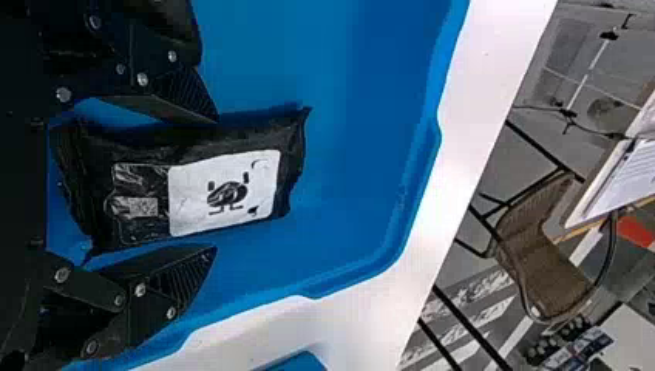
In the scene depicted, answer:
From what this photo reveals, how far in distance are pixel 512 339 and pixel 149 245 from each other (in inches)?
245.86

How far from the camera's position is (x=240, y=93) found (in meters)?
0.201

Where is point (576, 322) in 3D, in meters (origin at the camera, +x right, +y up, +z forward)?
(5.428, -3.013, 7.215)

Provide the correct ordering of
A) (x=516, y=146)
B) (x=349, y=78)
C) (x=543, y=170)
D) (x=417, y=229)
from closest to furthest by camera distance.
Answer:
(x=349, y=78) → (x=417, y=229) → (x=516, y=146) → (x=543, y=170)

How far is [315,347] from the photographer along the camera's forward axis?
0.447 metres

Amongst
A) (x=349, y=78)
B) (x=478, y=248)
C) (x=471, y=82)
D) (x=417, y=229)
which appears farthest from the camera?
(x=478, y=248)

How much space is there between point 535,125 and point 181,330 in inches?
86.90

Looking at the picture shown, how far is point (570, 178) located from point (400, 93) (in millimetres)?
1545

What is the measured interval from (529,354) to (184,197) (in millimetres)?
8590

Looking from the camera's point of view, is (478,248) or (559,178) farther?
(478,248)

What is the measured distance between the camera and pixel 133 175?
169 mm

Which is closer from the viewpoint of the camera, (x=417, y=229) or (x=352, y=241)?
(x=352, y=241)

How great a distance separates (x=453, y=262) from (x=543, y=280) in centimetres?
94.0

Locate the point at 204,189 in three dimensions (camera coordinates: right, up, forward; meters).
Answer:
(-0.071, -0.003, 0.192)

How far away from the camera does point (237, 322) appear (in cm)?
33.7

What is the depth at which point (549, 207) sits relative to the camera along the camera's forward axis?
60.40 inches

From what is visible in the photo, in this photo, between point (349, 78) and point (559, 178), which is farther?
point (559, 178)

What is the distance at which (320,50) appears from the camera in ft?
0.689

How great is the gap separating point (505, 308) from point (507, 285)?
0.697 meters

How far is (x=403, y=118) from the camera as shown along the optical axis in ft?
0.665

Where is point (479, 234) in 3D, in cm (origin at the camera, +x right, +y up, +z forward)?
(110.1, -36.3, 241.9)

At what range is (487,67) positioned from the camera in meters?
0.302

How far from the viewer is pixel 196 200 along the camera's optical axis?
0.633 ft
